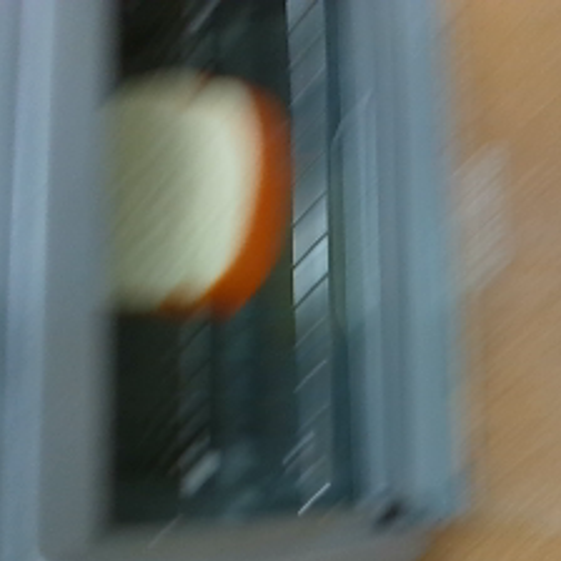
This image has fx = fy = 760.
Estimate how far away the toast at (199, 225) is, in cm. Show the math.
Actual size: about 10.3 cm
Edge pixels: (199, 73), (199, 311)
Size in the image = 311 - 73 = 238 px
Depth = focal length * actual size / size in the image = 760 * 10.3 / 238 = 32.9 cm
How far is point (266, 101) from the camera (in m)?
0.323
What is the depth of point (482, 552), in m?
0.393
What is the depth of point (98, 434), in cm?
22.9
